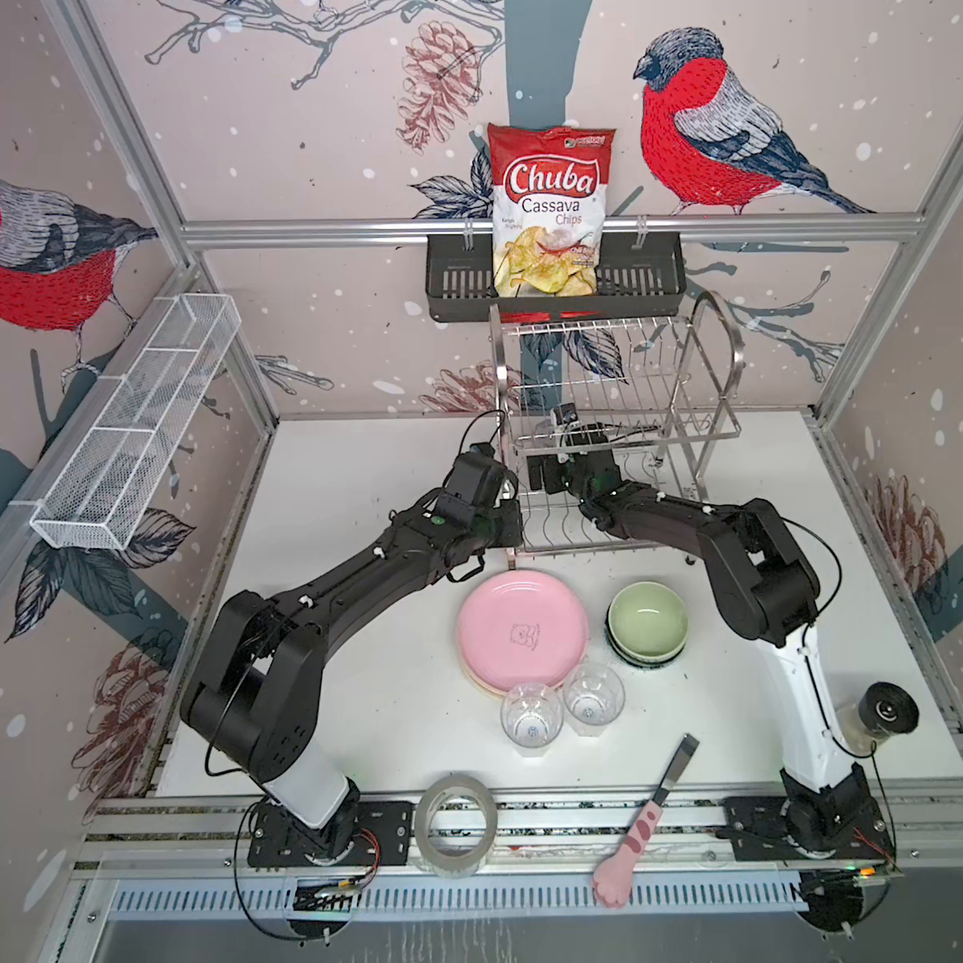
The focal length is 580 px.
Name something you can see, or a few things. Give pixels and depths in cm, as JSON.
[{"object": "pink plate", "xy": [518, 627], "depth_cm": 90.8}, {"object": "green leaf patterned bowl", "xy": [644, 644], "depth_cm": 87.6}]
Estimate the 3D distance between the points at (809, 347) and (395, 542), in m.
0.96
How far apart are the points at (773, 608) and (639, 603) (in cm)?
28.6
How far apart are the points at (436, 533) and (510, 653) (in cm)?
33.3
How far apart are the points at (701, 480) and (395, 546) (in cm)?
53.7
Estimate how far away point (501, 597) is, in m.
0.94
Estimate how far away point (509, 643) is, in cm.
89.1
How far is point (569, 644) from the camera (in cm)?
88.6
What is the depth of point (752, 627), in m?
0.60
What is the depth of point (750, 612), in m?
0.59
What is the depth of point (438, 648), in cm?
91.4
